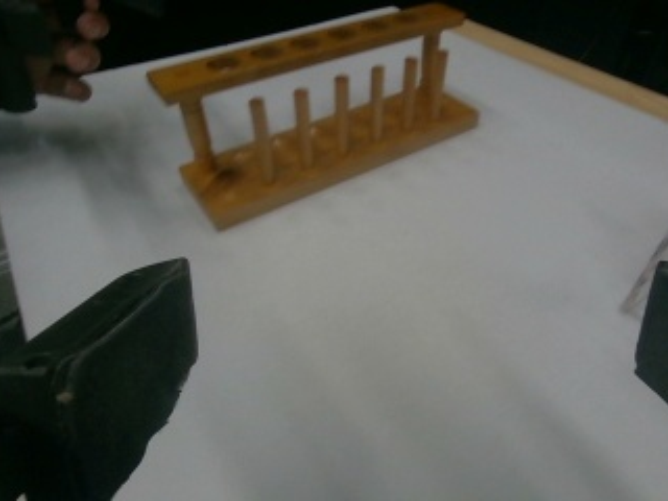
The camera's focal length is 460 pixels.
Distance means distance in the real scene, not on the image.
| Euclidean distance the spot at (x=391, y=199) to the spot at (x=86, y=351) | 274 mm |
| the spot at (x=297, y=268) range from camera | 277 mm |
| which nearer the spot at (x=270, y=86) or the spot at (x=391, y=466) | the spot at (x=391, y=466) |
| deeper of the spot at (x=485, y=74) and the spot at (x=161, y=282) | the spot at (x=485, y=74) |
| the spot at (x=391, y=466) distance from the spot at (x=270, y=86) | 379 mm |
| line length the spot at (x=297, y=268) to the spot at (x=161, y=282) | 198 mm |
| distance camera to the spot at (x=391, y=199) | 321 mm |
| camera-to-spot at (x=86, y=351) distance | 62 mm |
